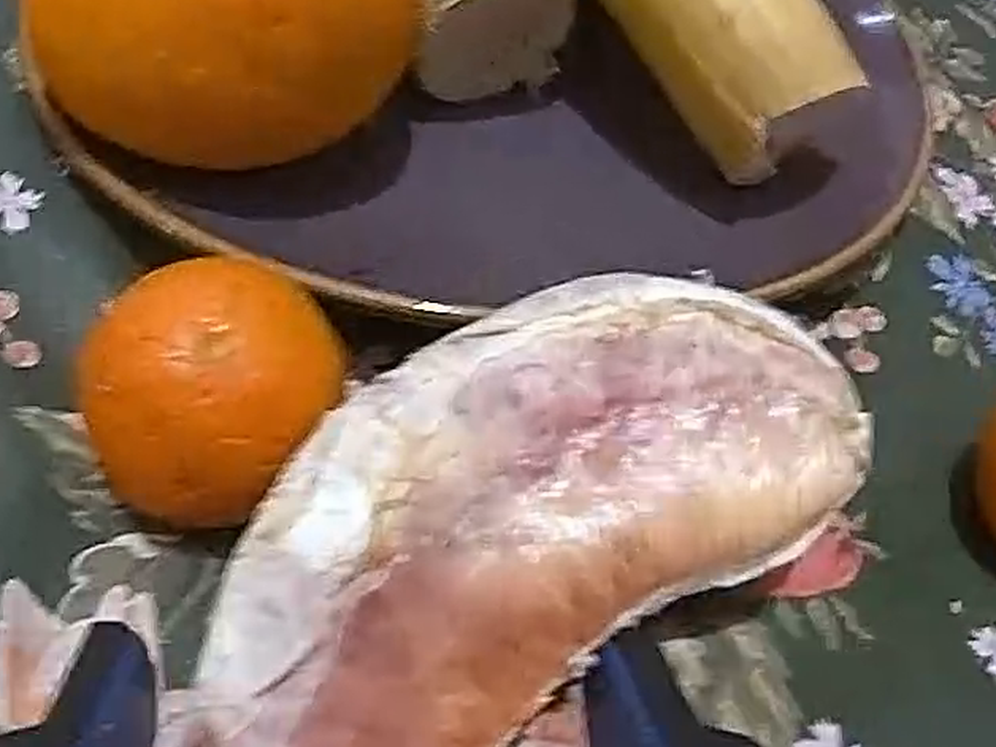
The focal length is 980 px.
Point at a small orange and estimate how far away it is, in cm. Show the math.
Position in the image: (211, 368)
Edge pixels: (114, 491), (282, 277)
Size in the image = sqrt((282 - 114)**2 + (491 - 277)**2) = 272 px
Actual size ~ 3.6 cm
Distance = focal length * actual size / size in the image = 980 * 3.6 / 272 = 13.0 cm
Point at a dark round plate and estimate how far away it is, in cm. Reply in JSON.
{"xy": [440, 210], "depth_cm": 16.9}
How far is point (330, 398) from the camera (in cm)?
12.7
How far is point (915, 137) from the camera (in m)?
0.170
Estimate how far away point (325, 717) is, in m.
0.105
